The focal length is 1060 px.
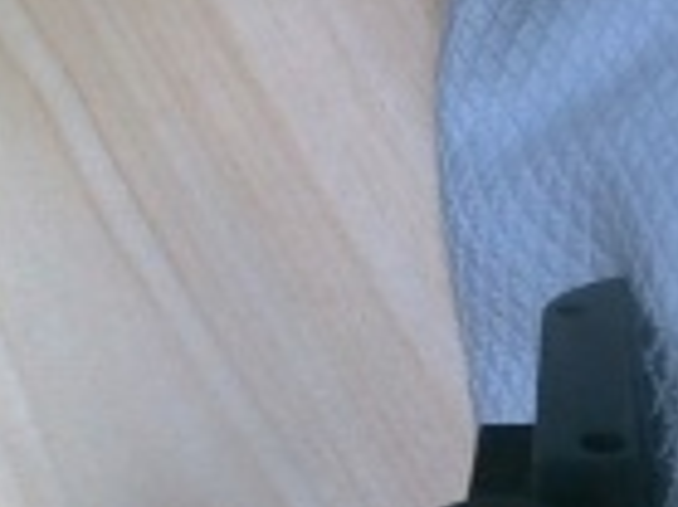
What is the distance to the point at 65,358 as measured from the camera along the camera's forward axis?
14.5cm

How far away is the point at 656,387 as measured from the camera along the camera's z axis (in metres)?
0.085

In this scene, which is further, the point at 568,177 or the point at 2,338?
the point at 2,338

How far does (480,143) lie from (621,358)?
0.100ft

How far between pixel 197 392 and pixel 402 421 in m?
0.027

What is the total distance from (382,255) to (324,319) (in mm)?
10

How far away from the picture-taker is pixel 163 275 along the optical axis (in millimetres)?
142

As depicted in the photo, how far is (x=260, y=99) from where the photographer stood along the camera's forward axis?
14.2cm

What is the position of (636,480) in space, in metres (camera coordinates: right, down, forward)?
(0.020, 0.015, 0.069)

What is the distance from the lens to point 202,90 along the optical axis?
14.6cm

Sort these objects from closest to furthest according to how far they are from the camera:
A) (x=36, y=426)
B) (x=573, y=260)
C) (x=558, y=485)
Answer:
(x=558, y=485) < (x=573, y=260) < (x=36, y=426)

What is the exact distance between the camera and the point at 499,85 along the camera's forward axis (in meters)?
0.101

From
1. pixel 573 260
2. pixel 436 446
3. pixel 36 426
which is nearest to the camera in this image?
pixel 573 260

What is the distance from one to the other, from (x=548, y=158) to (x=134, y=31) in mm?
74

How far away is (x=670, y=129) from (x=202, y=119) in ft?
0.240

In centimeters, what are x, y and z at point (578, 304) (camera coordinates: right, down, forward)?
(2.0, 0.4, 8.7)

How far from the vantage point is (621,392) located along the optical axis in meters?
0.075

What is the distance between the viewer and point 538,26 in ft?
0.327

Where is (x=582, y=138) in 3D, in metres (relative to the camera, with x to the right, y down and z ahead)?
(0.022, -0.010, 0.094)

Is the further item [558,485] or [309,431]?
[309,431]

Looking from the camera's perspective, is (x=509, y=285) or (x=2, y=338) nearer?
(x=509, y=285)

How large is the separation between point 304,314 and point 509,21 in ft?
0.159

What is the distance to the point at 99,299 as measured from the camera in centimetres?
14.5
